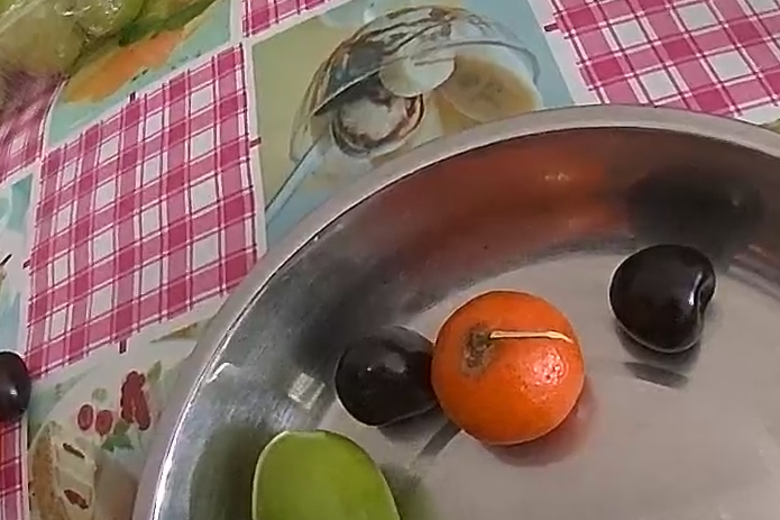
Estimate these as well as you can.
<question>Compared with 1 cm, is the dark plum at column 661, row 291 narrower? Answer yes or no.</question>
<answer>no</answer>
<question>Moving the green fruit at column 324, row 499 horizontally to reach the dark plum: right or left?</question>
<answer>right</answer>
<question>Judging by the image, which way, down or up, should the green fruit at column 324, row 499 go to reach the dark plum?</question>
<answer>up</answer>
